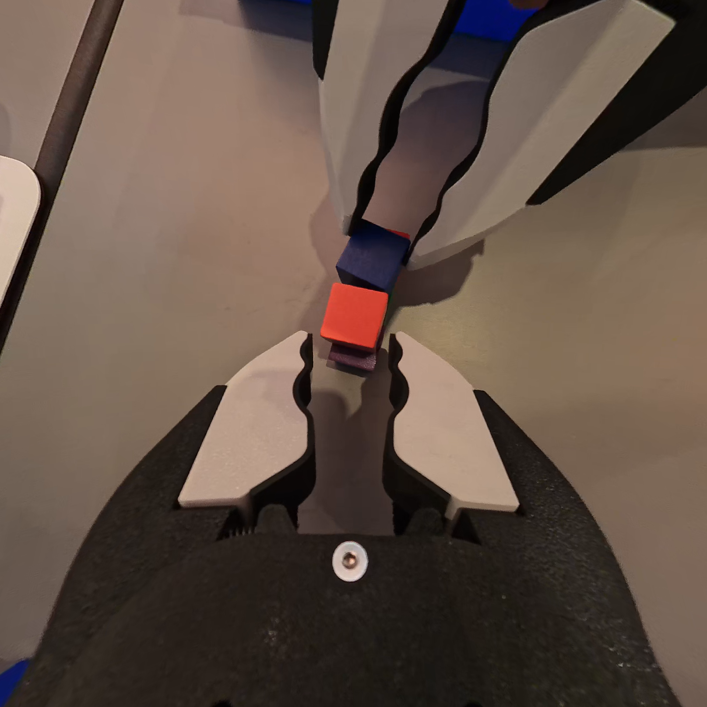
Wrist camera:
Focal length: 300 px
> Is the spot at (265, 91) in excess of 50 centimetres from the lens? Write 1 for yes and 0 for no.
0
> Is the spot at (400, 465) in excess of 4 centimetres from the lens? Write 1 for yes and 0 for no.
1
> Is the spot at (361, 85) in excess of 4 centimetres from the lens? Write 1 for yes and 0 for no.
1
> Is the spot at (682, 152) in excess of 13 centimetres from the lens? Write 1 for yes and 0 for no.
1
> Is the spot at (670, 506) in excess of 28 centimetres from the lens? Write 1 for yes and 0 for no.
0
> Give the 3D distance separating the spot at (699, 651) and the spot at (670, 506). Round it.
Around 0.07 metres.
